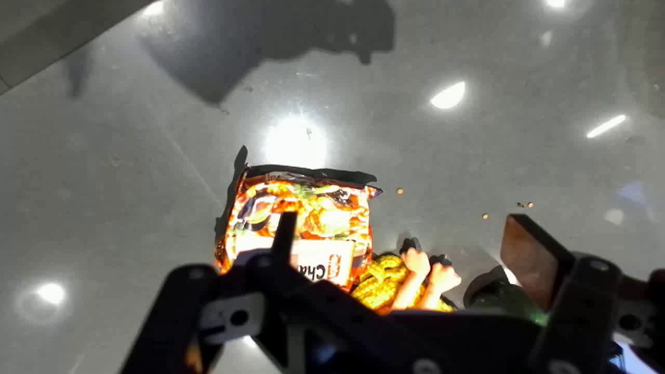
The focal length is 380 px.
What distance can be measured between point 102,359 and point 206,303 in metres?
0.446

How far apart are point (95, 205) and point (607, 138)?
562 mm

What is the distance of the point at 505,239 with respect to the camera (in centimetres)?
16.1

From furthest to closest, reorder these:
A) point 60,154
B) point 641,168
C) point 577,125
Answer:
point 641,168, point 577,125, point 60,154

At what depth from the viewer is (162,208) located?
1.287 ft

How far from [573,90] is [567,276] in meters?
0.379

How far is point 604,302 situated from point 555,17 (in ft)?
1.284

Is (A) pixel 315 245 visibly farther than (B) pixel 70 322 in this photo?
No

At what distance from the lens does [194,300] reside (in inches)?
3.78

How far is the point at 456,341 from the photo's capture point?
3.41 inches

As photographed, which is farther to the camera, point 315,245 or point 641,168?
point 641,168

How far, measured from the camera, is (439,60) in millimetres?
384

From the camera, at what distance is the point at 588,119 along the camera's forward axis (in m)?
0.429

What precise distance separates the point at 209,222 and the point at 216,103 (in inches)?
4.95

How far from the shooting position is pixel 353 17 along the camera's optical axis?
0.360 meters

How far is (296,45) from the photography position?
0.361 m

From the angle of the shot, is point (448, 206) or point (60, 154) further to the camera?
point (448, 206)

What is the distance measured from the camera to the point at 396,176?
41.9 centimetres

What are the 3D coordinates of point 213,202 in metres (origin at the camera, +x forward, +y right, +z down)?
(0.398, -0.125, 0.016)

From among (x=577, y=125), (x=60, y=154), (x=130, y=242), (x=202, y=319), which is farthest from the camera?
(x=577, y=125)

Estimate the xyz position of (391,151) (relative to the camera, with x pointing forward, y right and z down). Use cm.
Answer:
(40.9, 6.3, -3.8)

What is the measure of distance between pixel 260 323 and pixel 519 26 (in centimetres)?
39.9

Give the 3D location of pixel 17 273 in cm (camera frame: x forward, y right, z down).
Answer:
(39.2, -32.4, 8.9)
